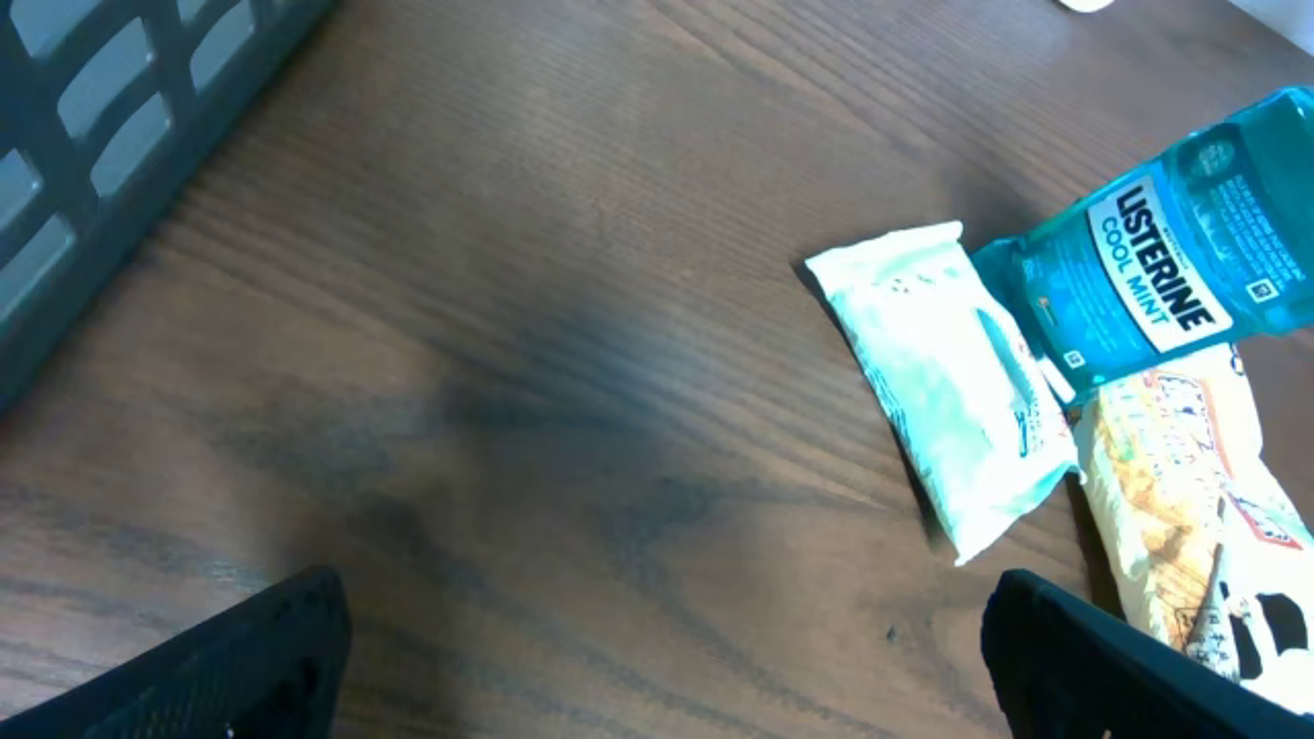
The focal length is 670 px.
From the image, the width of the white wipes pack located at <937, 341> is estimated at 5.6 cm.
Measured along its longest side, the white wipes pack located at <937, 341> is about 11.5 cm.
From where the picture was taken, the white wipes pack located at <937, 341> is about 24.1 cm away.
The camera depth at the teal mouthwash bottle located at <1165, 267> is 22.2 cm.
